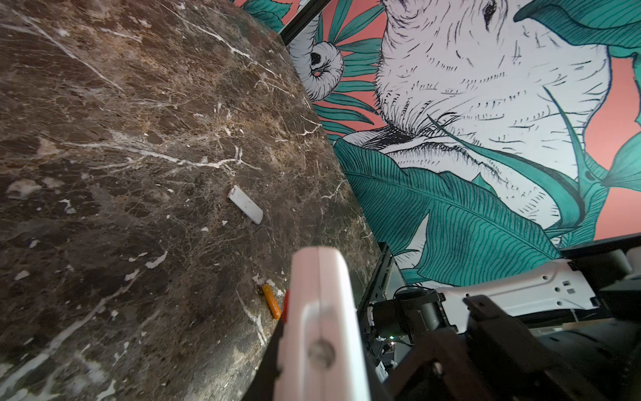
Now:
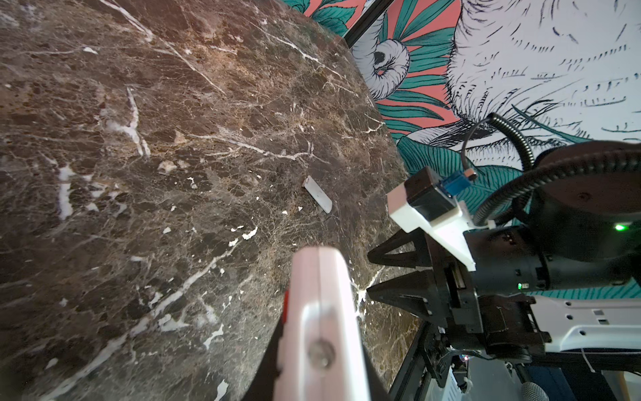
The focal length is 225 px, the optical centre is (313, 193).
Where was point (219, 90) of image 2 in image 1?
[114, 86]
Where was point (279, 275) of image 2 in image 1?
[196, 303]
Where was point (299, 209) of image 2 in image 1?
[224, 223]
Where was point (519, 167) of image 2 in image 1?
[433, 169]
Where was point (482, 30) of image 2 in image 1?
[404, 45]
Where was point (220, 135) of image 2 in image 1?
[115, 142]
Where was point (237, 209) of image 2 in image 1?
[139, 232]
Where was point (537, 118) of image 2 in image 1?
[445, 128]
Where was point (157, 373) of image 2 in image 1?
out of view
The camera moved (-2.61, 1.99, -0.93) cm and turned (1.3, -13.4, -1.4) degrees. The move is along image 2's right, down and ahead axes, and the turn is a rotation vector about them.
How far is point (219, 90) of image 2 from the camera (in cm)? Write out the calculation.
Match in image 1: (114, 86)
Lens distortion: small, but non-square pixels can throw off triangulation
Depth by eye ≈ 29.7 cm
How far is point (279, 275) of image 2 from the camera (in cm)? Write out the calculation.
Match in image 1: (196, 303)
Lens distortion: small, but non-square pixels can throw off triangulation
Depth by eye ≈ 25.5 cm
